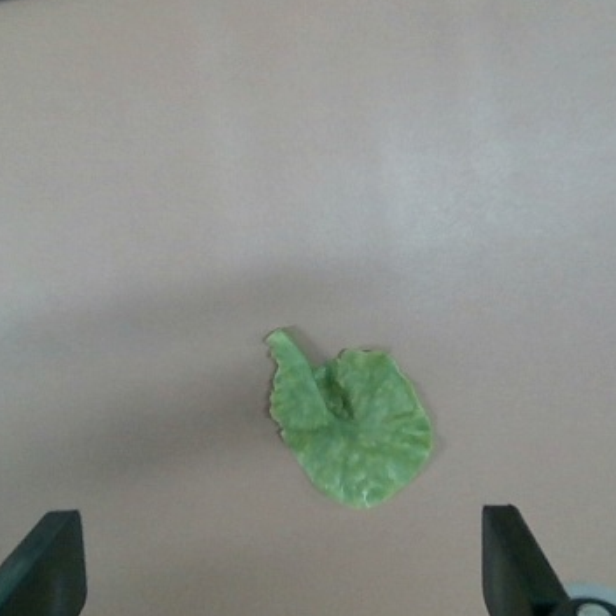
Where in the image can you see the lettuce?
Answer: column 352, row 427
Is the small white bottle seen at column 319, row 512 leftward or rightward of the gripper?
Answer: Small white bottle not found
